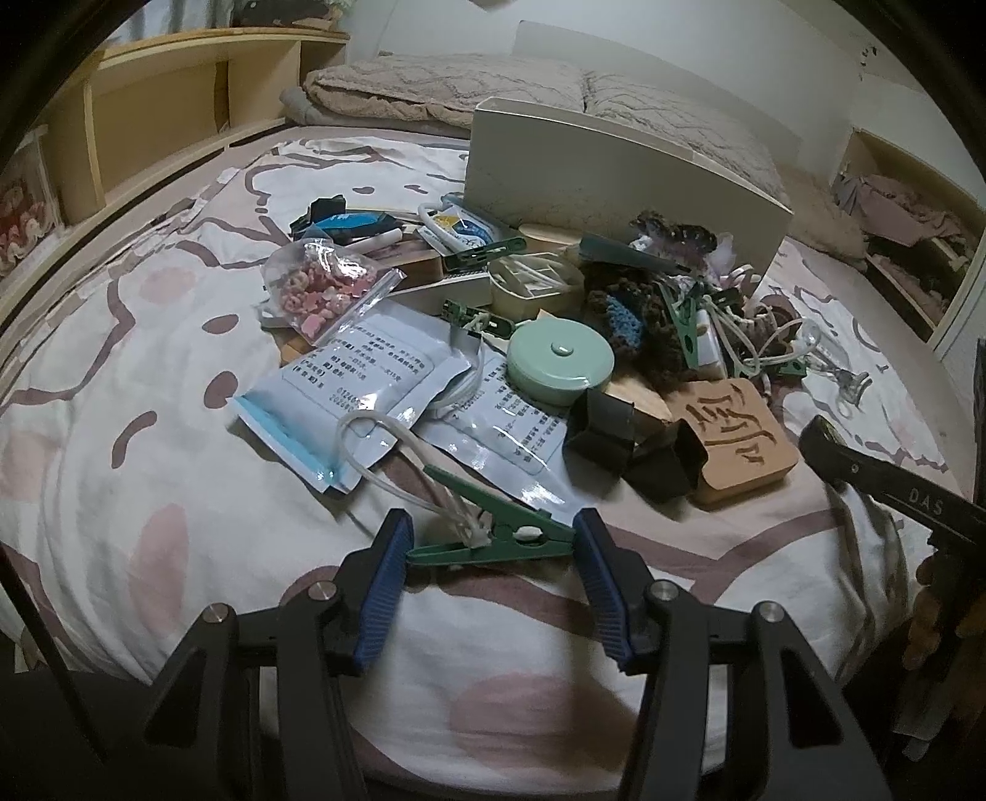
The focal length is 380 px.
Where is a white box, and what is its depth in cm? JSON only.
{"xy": [546, 165], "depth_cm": 23.7}
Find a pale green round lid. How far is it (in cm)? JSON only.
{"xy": [556, 360], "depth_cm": 16.2}
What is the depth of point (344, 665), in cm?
6.2
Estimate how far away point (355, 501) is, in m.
0.121
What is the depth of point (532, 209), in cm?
26.8
